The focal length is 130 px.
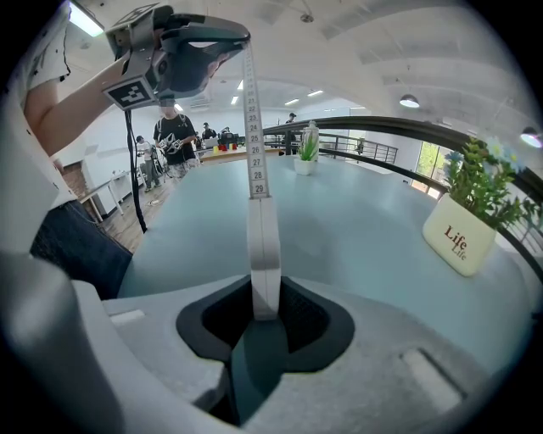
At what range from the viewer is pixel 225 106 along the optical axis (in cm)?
440.8

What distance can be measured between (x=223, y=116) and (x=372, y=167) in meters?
6.246

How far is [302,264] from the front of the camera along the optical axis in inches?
5.07

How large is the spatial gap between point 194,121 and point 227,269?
6661mm

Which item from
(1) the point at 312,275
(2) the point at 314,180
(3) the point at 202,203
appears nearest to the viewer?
(1) the point at 312,275

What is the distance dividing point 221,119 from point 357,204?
6.444 metres

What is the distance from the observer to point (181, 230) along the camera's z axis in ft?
0.602

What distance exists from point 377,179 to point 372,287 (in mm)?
445

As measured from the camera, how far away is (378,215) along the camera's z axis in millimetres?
191

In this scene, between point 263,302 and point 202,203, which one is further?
point 202,203

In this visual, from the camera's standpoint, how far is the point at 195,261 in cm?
13.5

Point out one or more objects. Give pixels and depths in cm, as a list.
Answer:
- white tape measure case (264, 263): 8.8 cm

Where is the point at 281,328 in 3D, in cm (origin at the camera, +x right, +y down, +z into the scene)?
(1.0, 9.1, 8.2)

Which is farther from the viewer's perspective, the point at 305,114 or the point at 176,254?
the point at 305,114

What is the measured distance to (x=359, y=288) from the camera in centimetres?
9.8

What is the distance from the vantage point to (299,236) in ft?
0.543

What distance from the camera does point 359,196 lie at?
0.257 metres

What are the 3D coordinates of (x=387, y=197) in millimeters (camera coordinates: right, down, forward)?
(296, -44, 254)
